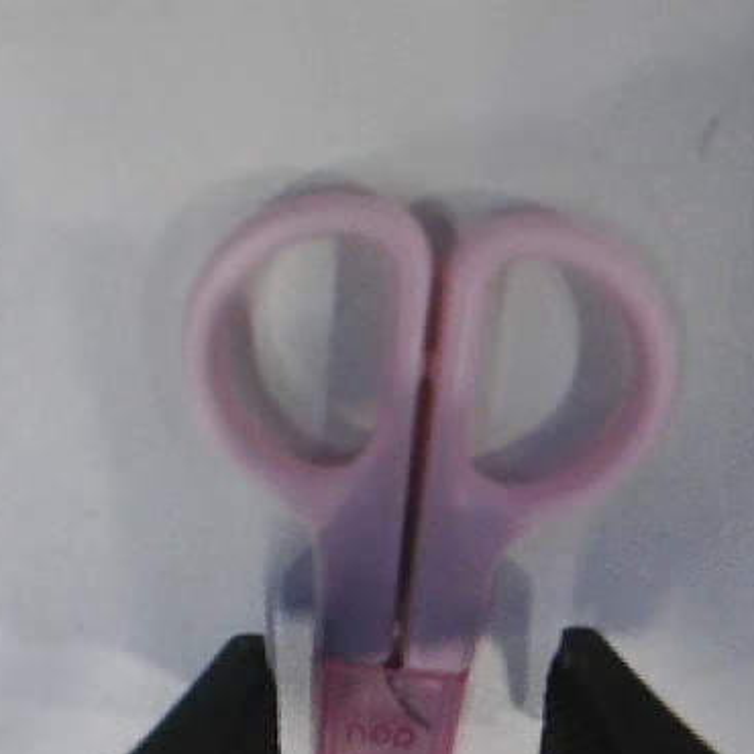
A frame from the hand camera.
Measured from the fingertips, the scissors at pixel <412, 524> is 0.017 meters away.
